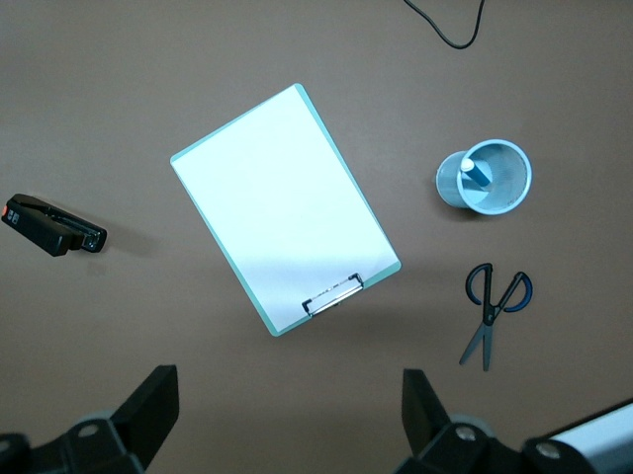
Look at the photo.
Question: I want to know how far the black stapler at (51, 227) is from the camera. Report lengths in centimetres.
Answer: 49.1 cm

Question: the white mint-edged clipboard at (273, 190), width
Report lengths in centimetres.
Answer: 21.8 cm

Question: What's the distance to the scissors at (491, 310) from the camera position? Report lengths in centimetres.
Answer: 56.2 cm

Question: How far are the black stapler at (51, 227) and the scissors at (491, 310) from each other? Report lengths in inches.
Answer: 24.2 in

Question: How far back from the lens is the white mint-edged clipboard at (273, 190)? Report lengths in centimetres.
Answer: 55.8 cm

